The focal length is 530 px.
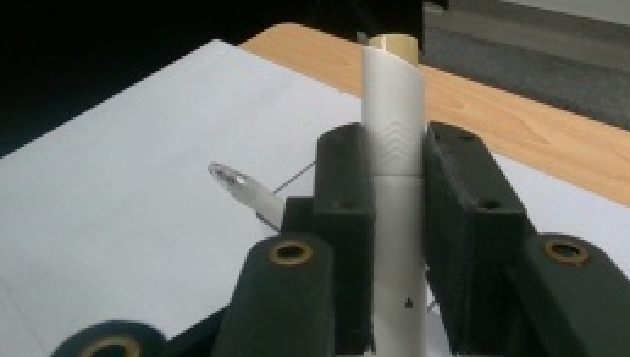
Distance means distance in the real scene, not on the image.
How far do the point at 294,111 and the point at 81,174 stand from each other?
18.6 centimetres

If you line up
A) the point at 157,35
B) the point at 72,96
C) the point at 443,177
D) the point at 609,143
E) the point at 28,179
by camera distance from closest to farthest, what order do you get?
the point at 443,177
the point at 609,143
the point at 28,179
the point at 72,96
the point at 157,35

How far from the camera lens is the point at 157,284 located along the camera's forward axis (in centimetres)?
35.5

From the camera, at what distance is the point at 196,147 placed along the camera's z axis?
0.456m

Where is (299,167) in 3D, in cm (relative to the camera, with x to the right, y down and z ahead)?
(-1.2, -0.9, 41.4)

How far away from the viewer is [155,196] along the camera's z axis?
0.420 metres

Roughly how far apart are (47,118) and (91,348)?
3.158 feet

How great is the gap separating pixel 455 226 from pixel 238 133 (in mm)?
395

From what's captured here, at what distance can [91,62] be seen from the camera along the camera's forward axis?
94.6 centimetres

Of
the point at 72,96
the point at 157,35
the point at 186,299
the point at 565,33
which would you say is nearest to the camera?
the point at 186,299

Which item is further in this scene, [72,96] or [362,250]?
[72,96]

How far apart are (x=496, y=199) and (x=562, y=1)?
1.762m

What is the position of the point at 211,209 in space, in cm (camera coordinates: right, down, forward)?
(-7.5, 2.2, 39.7)

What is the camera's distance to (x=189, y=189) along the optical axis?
419mm

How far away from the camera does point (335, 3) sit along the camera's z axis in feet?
4.981

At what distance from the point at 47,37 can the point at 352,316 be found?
37.06 inches

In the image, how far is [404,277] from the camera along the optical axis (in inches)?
3.75

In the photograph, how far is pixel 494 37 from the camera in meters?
1.709

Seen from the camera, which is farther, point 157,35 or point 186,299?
point 157,35

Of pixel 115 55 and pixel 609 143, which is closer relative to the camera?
pixel 609 143

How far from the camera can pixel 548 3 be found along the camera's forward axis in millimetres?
1610

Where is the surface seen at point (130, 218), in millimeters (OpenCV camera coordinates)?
(-136, 29, 407)

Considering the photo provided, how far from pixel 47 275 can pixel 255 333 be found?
37.1cm
